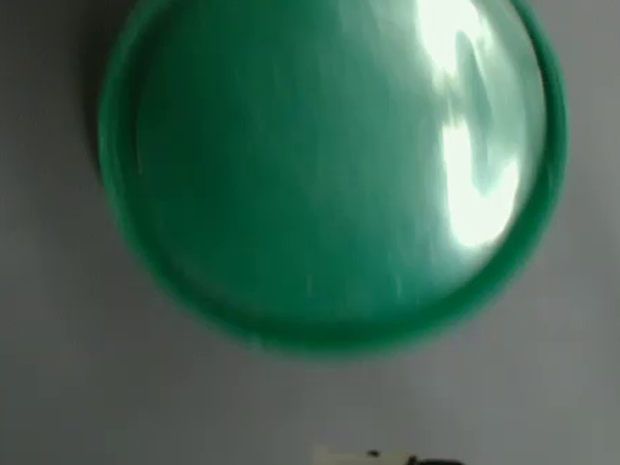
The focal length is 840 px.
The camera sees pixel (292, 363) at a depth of 190 millimeters.
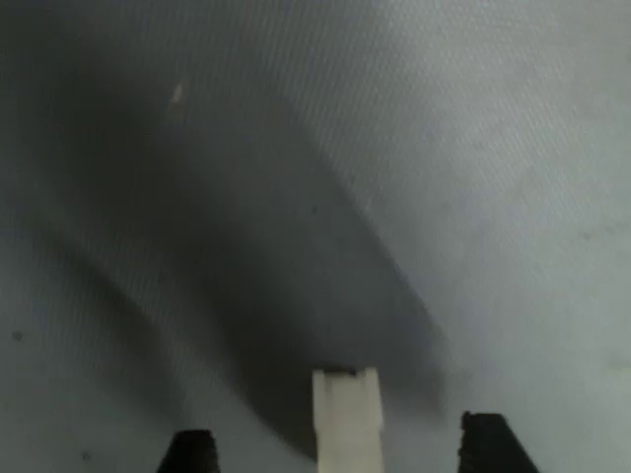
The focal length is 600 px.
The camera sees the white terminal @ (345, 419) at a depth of 104 millimeters.
